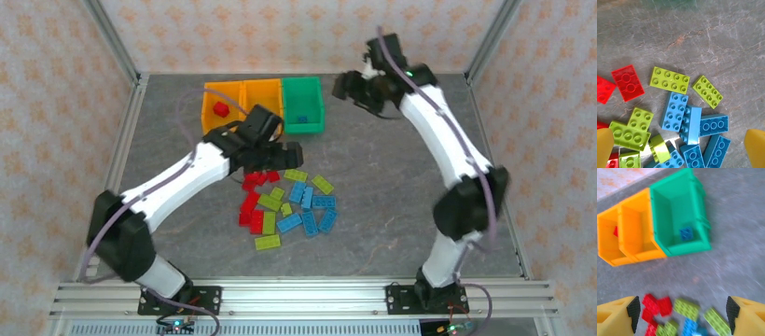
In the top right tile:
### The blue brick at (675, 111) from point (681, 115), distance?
From the blue brick at (675, 111) to point (681, 115) it is 1.2 cm.

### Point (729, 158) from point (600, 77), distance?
From point (729, 158) to point (600, 77) it is 29.9 cm.

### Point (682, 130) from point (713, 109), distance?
From point (682, 130) to point (713, 109) it is 8.0 cm.

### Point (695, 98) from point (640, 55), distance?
From point (695, 98) to point (640, 55) it is 12.6 cm.

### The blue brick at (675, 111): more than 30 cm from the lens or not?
no

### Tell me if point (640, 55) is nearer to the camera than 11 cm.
no

